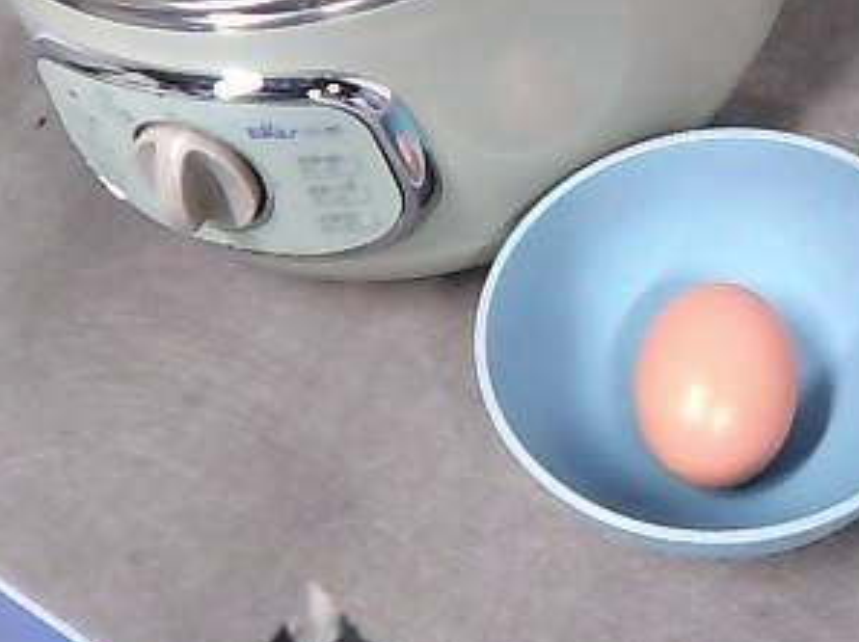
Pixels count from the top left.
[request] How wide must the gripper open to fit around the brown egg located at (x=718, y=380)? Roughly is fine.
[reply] 4 centimeters
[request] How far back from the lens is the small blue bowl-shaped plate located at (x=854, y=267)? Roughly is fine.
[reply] 35 centimeters
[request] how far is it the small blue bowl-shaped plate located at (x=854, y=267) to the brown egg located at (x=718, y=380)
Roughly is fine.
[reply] 5 centimeters
